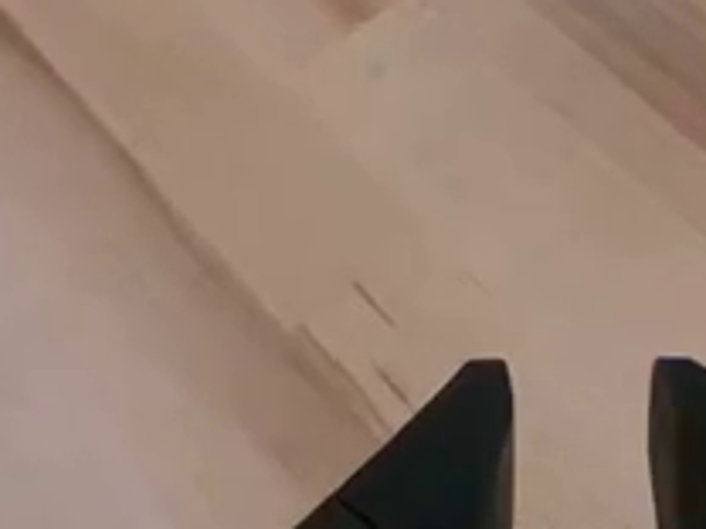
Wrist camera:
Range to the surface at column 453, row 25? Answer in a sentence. The surface at column 453, row 25 sits 0.31 m from the camera.
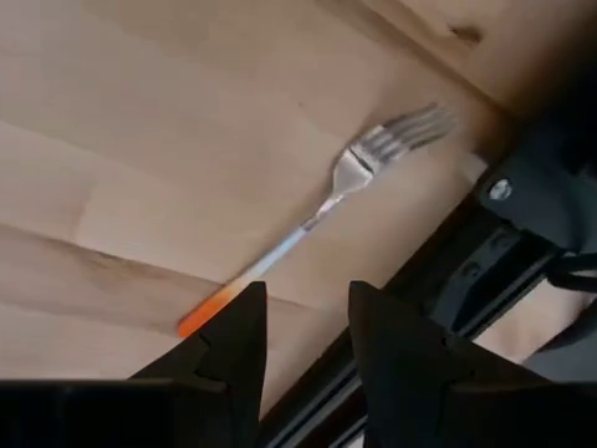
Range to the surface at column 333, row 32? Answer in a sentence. The surface at column 333, row 32 sits 0.14 m from the camera.
